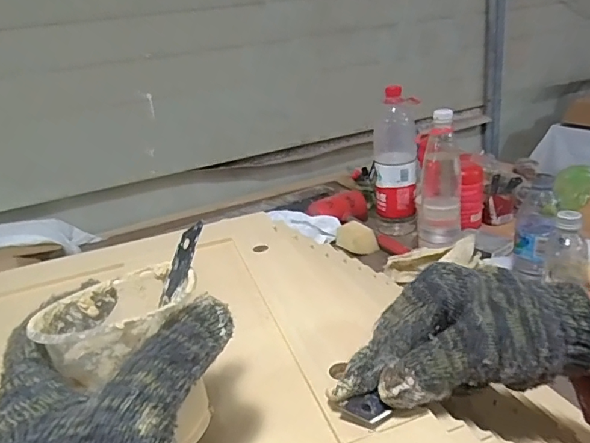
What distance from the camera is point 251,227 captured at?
0.480 meters

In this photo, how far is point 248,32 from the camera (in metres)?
1.221

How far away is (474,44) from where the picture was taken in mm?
1486

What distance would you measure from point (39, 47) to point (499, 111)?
4.717 feet

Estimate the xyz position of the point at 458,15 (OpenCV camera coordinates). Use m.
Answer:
(0.506, -0.639, 1.434)

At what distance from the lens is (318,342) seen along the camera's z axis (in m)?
0.301

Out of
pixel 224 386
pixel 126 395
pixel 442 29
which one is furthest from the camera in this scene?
pixel 442 29

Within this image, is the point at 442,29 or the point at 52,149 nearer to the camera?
the point at 52,149

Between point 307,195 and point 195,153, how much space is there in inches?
13.26

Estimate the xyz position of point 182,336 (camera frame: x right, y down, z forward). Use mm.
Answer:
(-44, 45, 182)

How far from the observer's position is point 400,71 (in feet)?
4.629

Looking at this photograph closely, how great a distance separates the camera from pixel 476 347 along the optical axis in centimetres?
23.2

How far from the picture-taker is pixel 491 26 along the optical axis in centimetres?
152.3

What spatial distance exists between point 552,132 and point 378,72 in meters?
0.684

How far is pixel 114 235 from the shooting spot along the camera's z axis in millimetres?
1174

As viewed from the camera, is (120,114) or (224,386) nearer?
(224,386)

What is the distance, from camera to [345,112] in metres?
1.399

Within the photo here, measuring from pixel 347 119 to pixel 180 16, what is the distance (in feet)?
1.815

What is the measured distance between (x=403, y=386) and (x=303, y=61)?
120.9 centimetres

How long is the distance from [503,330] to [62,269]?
15.61 inches

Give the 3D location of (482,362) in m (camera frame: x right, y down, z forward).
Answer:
(0.094, 0.071, 0.231)

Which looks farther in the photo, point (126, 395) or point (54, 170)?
point (54, 170)

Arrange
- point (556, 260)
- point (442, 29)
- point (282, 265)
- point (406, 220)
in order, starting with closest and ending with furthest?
point (282, 265), point (556, 260), point (406, 220), point (442, 29)
